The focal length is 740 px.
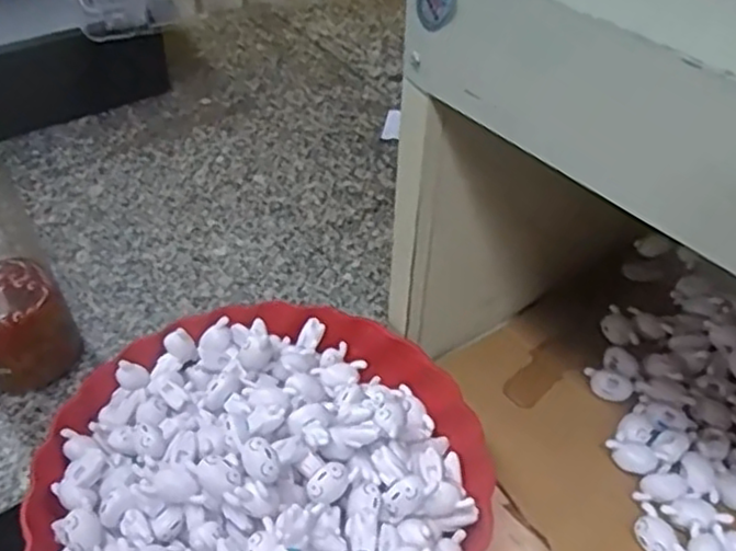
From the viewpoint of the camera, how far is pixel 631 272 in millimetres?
551

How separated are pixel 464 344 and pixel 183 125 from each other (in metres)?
0.388

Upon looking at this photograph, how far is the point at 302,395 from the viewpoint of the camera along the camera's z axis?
40.3 cm

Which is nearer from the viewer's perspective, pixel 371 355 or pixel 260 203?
pixel 371 355

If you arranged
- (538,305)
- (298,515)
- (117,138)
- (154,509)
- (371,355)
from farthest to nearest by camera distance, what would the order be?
1. (117,138)
2. (538,305)
3. (371,355)
4. (154,509)
5. (298,515)

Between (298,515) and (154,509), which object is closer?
(298,515)

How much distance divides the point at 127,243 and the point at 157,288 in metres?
0.063

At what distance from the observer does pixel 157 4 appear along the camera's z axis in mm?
687

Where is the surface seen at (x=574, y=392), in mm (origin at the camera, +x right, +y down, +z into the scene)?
(127, 74, 470)

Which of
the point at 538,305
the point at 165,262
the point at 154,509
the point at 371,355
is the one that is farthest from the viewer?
the point at 165,262

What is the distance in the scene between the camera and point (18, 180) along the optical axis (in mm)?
663

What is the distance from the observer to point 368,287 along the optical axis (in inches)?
22.25

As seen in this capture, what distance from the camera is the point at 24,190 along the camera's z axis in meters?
0.643

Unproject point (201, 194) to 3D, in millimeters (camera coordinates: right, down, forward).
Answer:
(-149, -71, 649)

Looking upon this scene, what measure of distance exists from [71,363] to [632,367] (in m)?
0.371

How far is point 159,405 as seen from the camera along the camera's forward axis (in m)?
0.409

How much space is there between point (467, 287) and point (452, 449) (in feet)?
0.319

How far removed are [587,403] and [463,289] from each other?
0.106 metres

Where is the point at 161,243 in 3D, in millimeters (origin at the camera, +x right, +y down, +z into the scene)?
(-171, -26, 600)

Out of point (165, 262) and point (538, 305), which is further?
point (165, 262)

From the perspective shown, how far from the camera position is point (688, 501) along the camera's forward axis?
1.329 ft

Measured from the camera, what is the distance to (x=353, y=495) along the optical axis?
14.62 inches

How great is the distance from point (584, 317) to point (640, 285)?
0.053 metres
